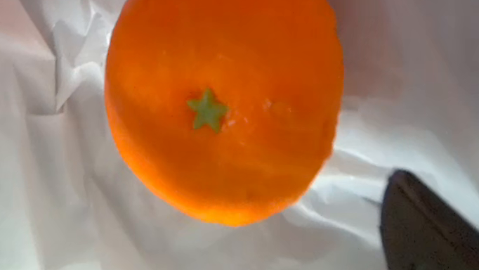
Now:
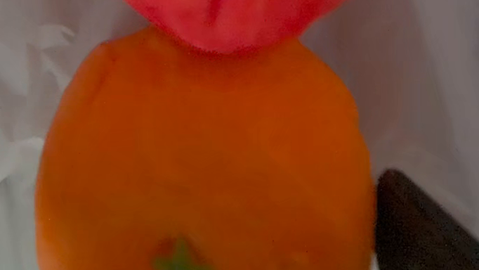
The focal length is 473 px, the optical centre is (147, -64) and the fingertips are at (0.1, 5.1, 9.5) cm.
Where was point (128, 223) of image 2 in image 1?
[170, 78]
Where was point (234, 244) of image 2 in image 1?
[242, 89]
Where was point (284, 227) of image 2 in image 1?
[275, 77]
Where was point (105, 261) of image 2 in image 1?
[155, 104]
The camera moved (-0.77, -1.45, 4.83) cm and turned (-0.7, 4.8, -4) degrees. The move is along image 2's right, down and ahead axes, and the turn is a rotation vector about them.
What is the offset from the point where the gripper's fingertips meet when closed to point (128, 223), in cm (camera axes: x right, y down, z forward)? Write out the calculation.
Match in image 1: (170, 78)
Lens distortion: small
Without the rotation = (170, 78) rotated by (0.7, -4.8, 4) degrees = (121, 72)
Disparity in y = 72 - 223 = -151 px
Pixels from centre = 72 - (-64) = 136 px
Depth = (focal length * move down - pixels from centre * move ahead) / disparity = (473 * (-1.45) - 136 * 4.83) / (-151) = (-685.85 - 656.88) / (-151) = -1342.73 / (-151) = 8.9 cm
Right of the camera ~ -0.4 cm
Down from the camera ~ 5.0 cm
From the fingertips = (right, down, depth) - fingertips = (-0.4, 5.0, 8.9) - (0.1, 5.1, 9.5) = (-0.5, -0.1, -0.6) cm
Would closing now pinch that exact spot? yes
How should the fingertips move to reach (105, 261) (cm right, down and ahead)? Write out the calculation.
Match in image 1: (155, 104)
Lens distortion: small
Without the rotation = (155, 104) rotated by (0.7, -4.8, 4) degrees = (104, 97)
Disparity in y = 97 - 261 = -164 px
Pixels from centre = 97 - (-64) = 161 px
Depth = (focal length * move down - pixels from centre * move ahead) / disparity = (473 * (-1.45) - 161 * 4.83) / (-164) = (-685.85 - 777.63) / (-164) = -1463.48 / (-164) = 8.9 cm
Right of the camera ~ -0.8 cm
Down from the camera ~ 5.7 cm
From the fingertips = (right, down, depth) - fingertips = (-0.8, 5.7, 8.9) - (0.1, 5.1, 9.5) = (-0.9, 0.6, -0.6) cm
Would closing now pinch that exact spot? yes
